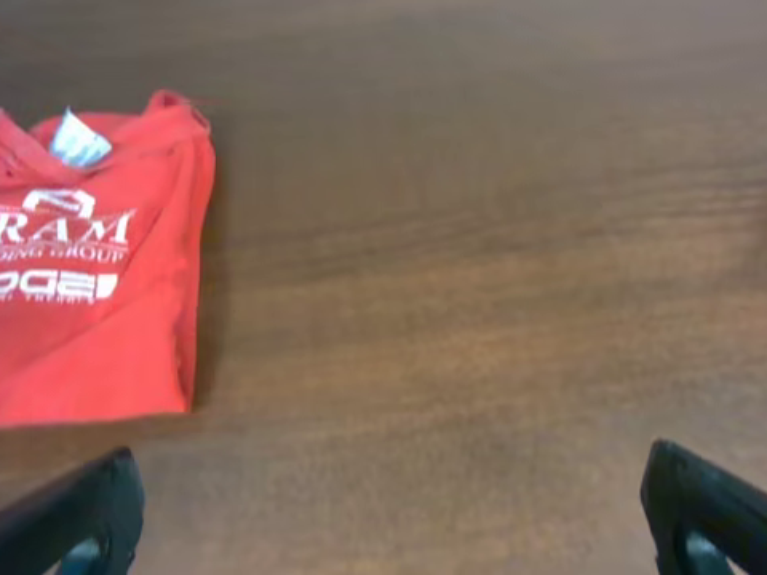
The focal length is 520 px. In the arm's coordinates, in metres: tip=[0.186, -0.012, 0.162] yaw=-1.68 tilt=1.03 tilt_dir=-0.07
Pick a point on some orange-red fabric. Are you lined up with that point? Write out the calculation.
Orange-red fabric: pixel (40, 249)
Going straight down, the gripper lands at: (415, 560)
Offset right in the picture ≈ -0.210 m
Offset up in the picture ≈ 0.153 m
Picture right, in the arm's axes = (cos(yaw), sin(yaw)) = (cos(-1.68), sin(-1.68)) = (-0.109, -0.994)
Picture up, in the arm's axes = (-sin(yaw), cos(yaw)) = (0.994, -0.109)
Move = offset right * picture right + offset up * picture up = -0.210 * (-0.109, -0.994) + 0.153 * (0.994, -0.109) = (0.175, 0.192) m
New position = tip + move = (0.186, -0.012) + (0.175, 0.192) = (0.361, 0.180) m
Length of the move = sqrt(0.175^2 + 0.192^2) = 0.260 m
Lined up (within 0.02 m)? 0.260 >= 0.02, so no
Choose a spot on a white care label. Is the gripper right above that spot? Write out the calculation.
White care label: pixel (80, 146)
Going straight down, the gripper lands at: (415, 560)
Offset right in the picture ≈ -0.212 m
Offset up in the picture ≈ 0.232 m
Picture right, in the arm's axes = (cos(yaw), sin(yaw)) = (cos(-1.68), sin(-1.68)) = (-0.109, -0.994)
Picture up, in the arm's axes = (-sin(yaw), cos(yaw)) = (0.994, -0.109)
Move = offset right * picture right + offset up * picture up = -0.212 * (-0.109, -0.994) + 0.232 * (0.994, -0.109) = (0.254, 0.185) m
New position = tip + move = (0.186, -0.012) + (0.254, 0.185) = (0.440, 0.173) m
Length of the move = sqrt(0.254^2 + 0.185^2) = 0.314 m
Lined up (within 0.02 m)? 0.314 >= 0.02, so no
